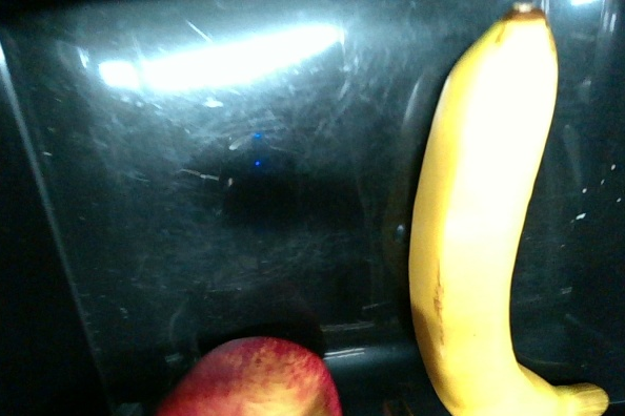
Drag the banana horizontally toward the nearest side edge of the frame. Which of its sides is at the front, left or right?
Answer:
Right.
Hit the banana from its right side, as seen in the image: would it move toward the picture's middle?
Answer:
Yes.
